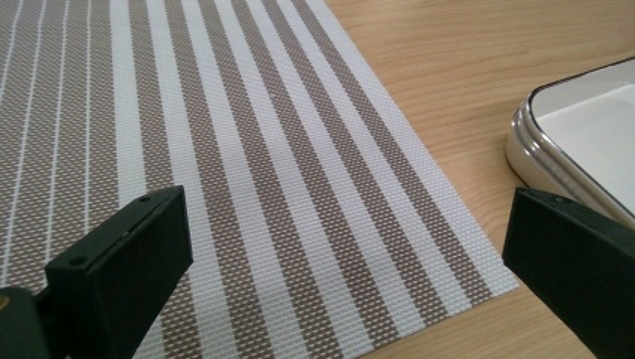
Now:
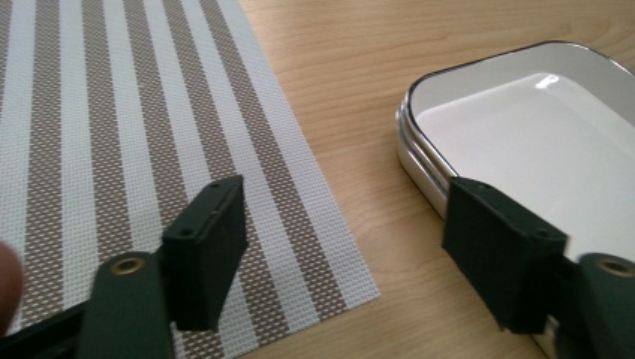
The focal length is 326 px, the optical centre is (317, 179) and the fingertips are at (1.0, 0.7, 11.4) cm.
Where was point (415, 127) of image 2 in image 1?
[539, 131]
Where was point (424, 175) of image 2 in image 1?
[546, 178]
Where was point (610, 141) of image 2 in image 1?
out of view
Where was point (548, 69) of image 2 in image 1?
out of view
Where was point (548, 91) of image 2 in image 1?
out of view
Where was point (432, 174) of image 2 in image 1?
[557, 177]
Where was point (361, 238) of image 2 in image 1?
[491, 235]
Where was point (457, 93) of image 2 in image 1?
[566, 102]
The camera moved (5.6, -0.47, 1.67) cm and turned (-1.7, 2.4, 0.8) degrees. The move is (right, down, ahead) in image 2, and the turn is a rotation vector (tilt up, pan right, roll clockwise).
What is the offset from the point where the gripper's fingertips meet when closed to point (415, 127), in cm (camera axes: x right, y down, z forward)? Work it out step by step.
In image 1: (539, 131)
Lens distortion: small
Without the rotation = (539, 131) rotated by (1.7, -2.4, -0.8) degrees = (520, 120)
Disparity in x = 520 - 415 = 105 px
Pixels from centre = 520 - 317 = 203 px
Depth = (focal length * move right - pixels from centre * move ahead) / disparity = (326 * 5.6 - 203 * 1.67) / 105 = (1825.6 - 339.01) / 105 = 1486.59 / 105 = 14.2 cm
Right of the camera = (x - centre x) * depth / focal length = (415 - 317) * 14.2 / 326 = 4.3 cm
Down from the camera = (y - centre y) * depth / focal length = (127 - 179) * 14.2 / 326 = -2.3 cm
Offset = (right, down, depth) - fingertips = (4.3, -2.3, 14.2) - (1.0, 0.7, 11.4) = (3.3, -3.0, 2.8) cm
Between the fingers? no
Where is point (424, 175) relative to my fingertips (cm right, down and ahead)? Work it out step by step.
In image 1: (546, 178)
Lens distortion: small
Without the rotation = (546, 178) rotated by (1.7, -2.4, -0.8) degrees = (526, 165)
Disparity in x = 526 - 424 = 102 px
Pixels from centre = 526 - 317 = 209 px
Depth = (focal length * move right - pixels from centre * move ahead) / disparity = (326 * 5.6 - 209 * 1.67) / 102 = (1825.6 - 349.03) / 102 = 1476.57 / 102 = 14.5 cm
Right of the camera = (x - centre x) * depth / focal length = (424 - 317) * 14.5 / 326 = 4.8 cm
Down from the camera = (y - centre y) * depth / focal length = (175 - 179) * 14.5 / 326 = -0.2 cm
Offset = (right, down, depth) - fingertips = (4.8, -0.2, 14.5) - (1.0, 0.7, 11.4) = (3.8, -0.9, 3.1) cm
Between the fingers? no
